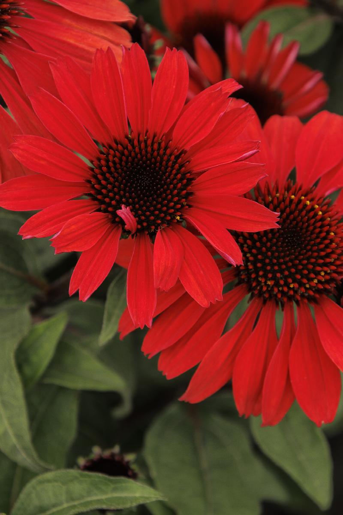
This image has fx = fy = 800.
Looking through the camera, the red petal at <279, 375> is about 25.7cm away.
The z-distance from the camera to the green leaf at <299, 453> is 30.8cm.
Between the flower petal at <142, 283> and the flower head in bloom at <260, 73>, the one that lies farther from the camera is the flower head in bloom.
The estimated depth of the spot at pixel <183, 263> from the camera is 24.2cm.
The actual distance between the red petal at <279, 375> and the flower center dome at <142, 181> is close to 7.6cm.
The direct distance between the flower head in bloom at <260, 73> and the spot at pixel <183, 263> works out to 12.2cm.
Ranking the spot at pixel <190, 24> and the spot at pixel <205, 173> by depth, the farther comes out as the spot at pixel <190, 24>.
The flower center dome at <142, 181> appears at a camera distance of 25.8cm.
